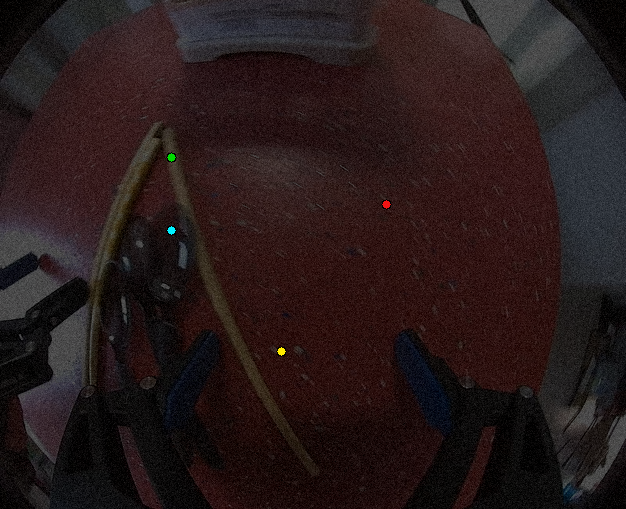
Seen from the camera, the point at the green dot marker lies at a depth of 0.108 m.
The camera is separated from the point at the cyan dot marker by 0.102 m.
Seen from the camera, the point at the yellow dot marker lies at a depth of 0.105 m.
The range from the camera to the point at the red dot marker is 0.109 m.
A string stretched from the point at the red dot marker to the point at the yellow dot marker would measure 0.084 m.
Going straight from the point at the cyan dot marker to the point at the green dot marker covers 0.045 m.
